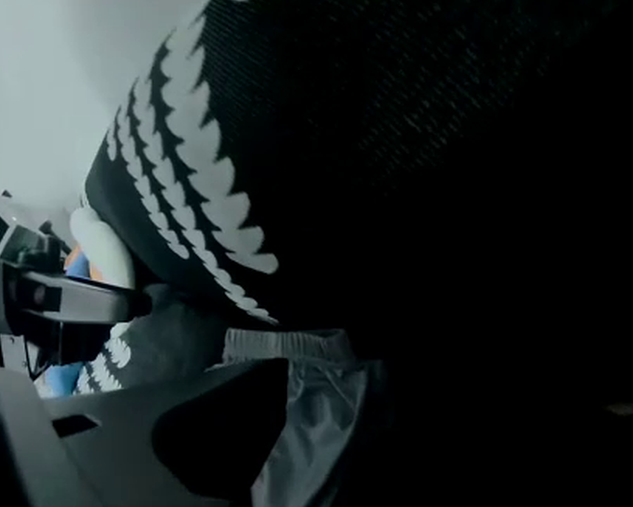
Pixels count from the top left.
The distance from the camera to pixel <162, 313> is fifteen inches.
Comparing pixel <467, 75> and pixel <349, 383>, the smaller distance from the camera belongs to pixel <467, 75>.
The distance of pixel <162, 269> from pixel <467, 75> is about seventeen inches.
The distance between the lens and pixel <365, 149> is three inches.
